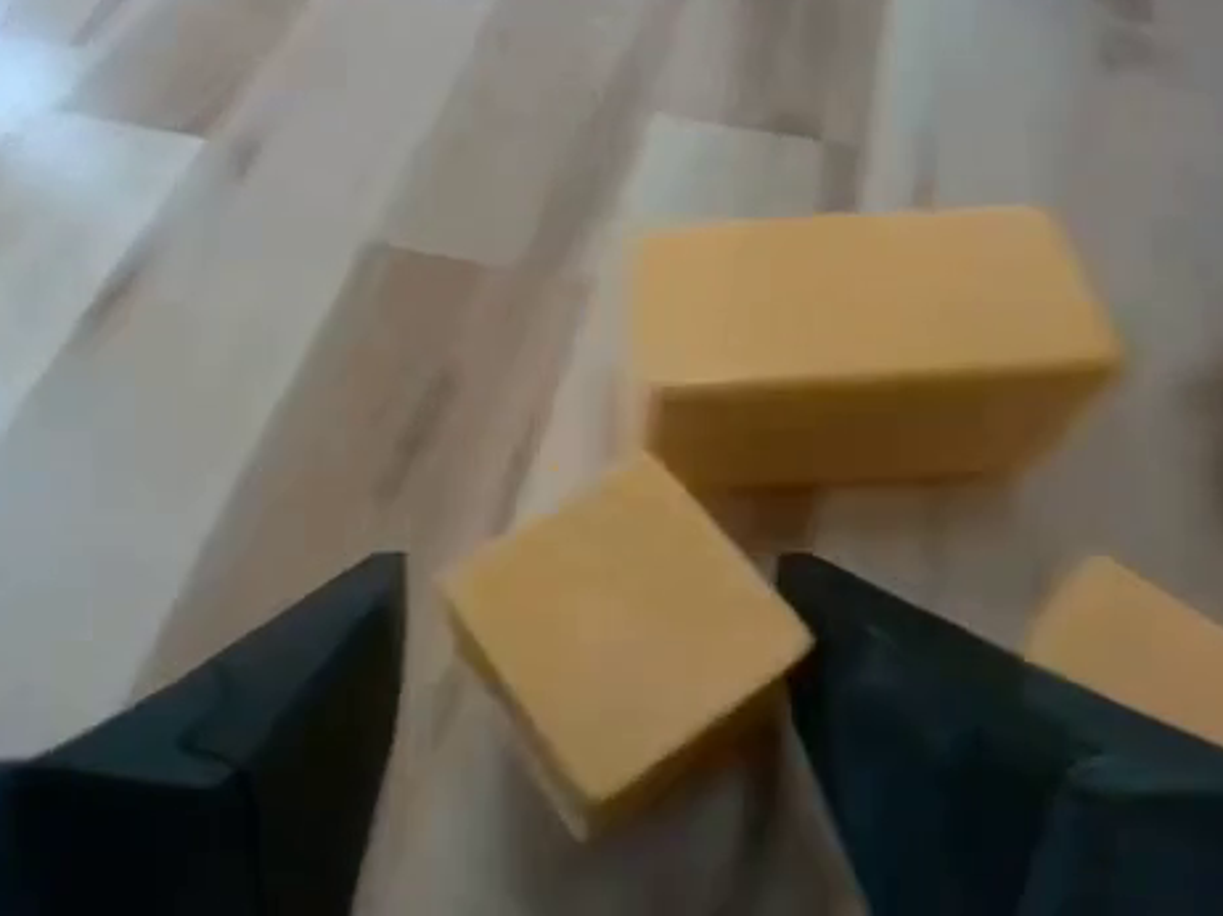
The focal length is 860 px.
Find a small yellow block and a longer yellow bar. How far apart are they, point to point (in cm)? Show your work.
Small yellow block: at (626, 636), depth ≈ 8.9 cm
Longer yellow bar: at (864, 348), depth ≈ 10.7 cm
Offset across the image ≈ 4.5 cm
Depth offset = 10.7 - 8.9 = 1.8 cm
Straight-line distance = sqrt(offset across the image^2 + depth offset^2) = sqrt(4.5^2 + 1.8^2) = 4.8 cm
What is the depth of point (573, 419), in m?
0.14
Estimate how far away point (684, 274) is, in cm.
11.4
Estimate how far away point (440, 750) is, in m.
0.11
